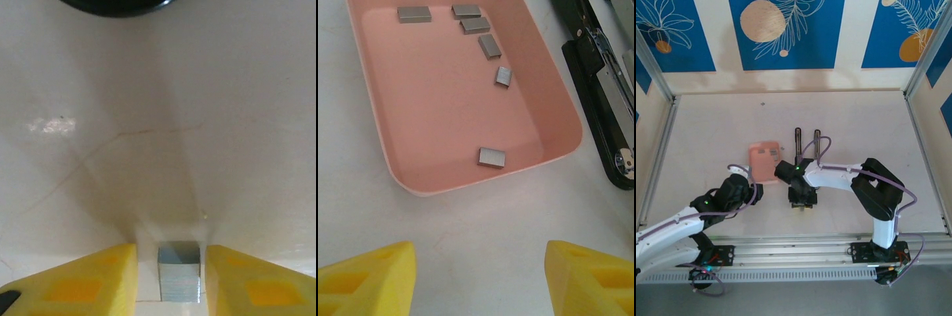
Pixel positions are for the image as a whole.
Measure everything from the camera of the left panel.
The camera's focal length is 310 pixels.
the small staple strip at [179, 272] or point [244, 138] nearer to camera point [244, 138]
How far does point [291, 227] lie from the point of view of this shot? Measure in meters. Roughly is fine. 0.09 m
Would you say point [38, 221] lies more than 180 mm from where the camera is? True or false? false
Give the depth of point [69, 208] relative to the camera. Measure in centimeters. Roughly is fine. 9 cm
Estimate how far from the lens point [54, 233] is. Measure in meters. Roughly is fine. 0.09 m
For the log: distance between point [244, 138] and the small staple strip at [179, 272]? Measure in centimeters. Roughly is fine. 5 cm
